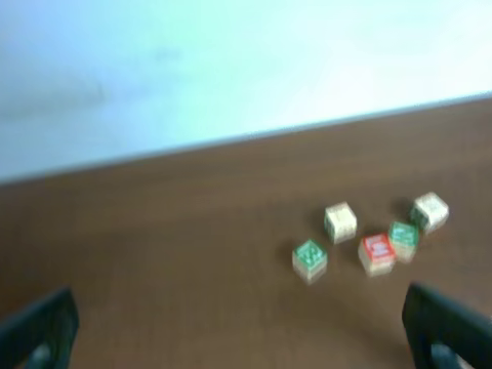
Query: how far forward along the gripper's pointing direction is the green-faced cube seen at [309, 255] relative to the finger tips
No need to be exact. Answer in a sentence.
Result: The gripper's remaining advance to be level with the green-faced cube seen at [309, 255] is 24cm.
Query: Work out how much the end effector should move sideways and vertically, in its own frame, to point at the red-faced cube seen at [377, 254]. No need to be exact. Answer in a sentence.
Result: The in-plane displacement from the gripper axis to the red-faced cube seen at [377, 254] amounts to 16cm to the right and 17cm down.
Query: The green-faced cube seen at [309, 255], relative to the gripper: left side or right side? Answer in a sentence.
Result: Relative to the end effector, the green-faced cube seen at [309, 255] falls on the right.
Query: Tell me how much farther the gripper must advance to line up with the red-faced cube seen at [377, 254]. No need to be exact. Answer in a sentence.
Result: The approach-axis offset between the TCP and the red-faced cube seen at [377, 254] is 24cm.
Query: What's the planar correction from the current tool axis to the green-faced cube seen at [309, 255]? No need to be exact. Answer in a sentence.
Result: Aligning the claw with the green-faced cube seen at [309, 255] in the gripper's frame takes 8cm to the right and 17cm down.
